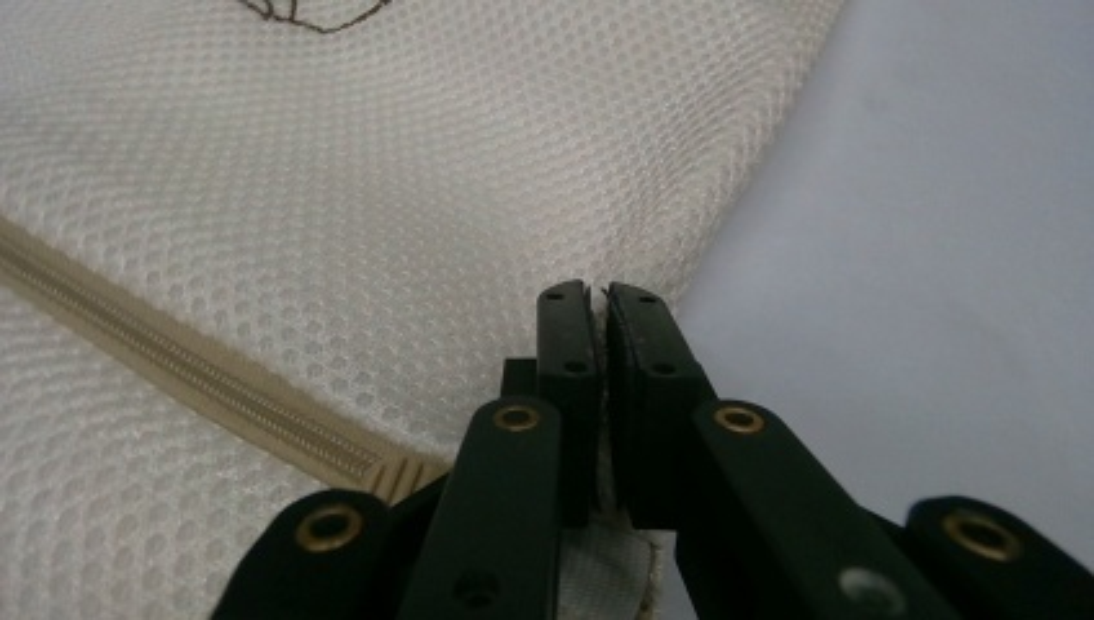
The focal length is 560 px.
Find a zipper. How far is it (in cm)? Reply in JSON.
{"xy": [194, 375], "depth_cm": 10.1}
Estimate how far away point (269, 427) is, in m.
0.097
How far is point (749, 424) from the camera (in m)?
0.070
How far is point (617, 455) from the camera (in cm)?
8.4
